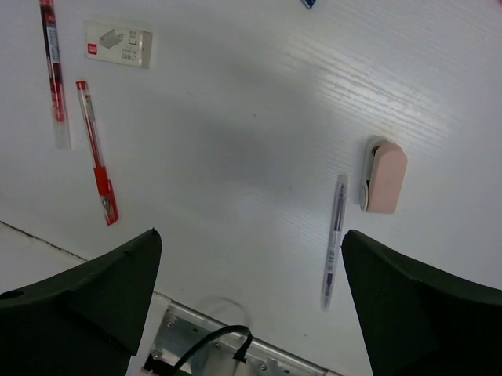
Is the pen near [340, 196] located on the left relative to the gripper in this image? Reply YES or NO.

NO

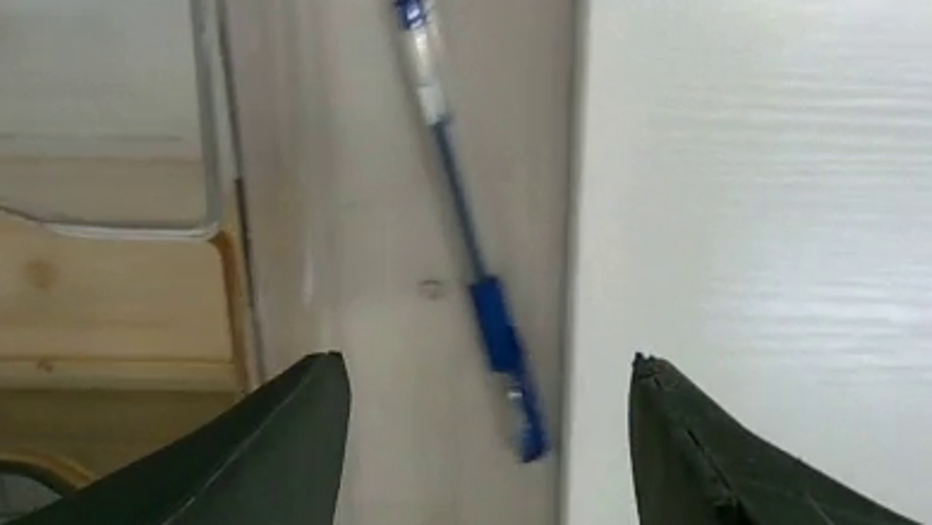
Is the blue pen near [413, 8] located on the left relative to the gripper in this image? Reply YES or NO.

YES

